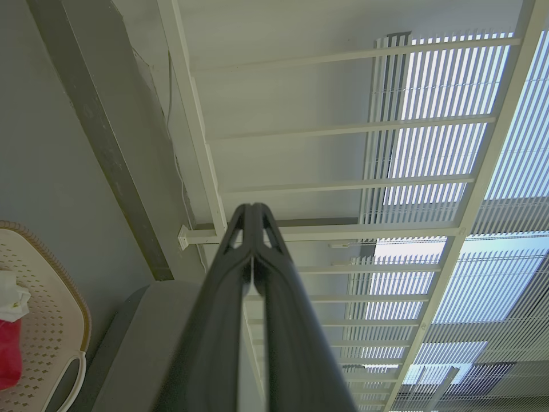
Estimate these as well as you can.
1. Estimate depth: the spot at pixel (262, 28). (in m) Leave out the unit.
0.806
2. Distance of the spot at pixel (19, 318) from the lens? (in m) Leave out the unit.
0.368
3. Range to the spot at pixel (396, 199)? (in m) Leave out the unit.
1.072
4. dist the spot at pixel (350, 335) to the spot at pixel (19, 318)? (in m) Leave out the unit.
1.403
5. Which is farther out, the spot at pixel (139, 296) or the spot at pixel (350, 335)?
spot at pixel (350, 335)
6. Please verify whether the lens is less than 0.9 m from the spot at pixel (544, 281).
no
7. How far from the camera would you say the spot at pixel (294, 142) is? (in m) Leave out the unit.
1.075
